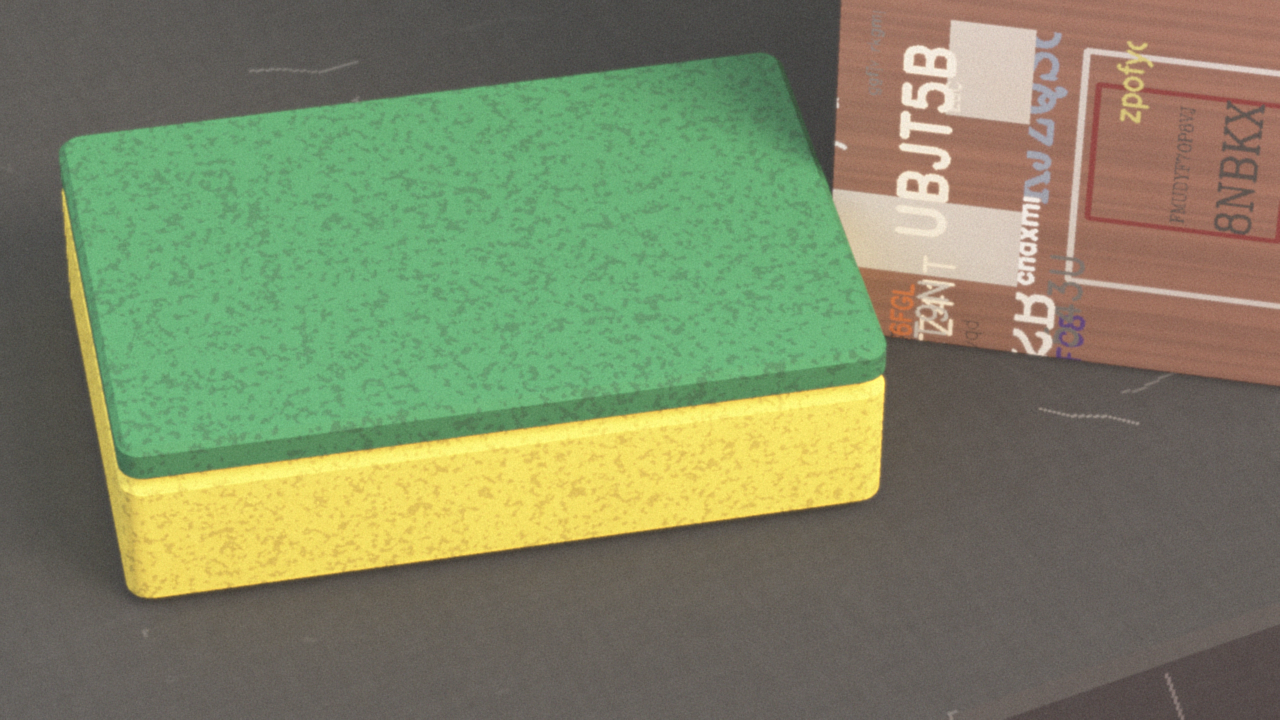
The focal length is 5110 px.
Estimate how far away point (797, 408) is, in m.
0.69
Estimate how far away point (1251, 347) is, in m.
0.72
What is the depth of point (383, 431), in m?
0.68
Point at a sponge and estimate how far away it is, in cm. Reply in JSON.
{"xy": [467, 323], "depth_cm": 69.2}
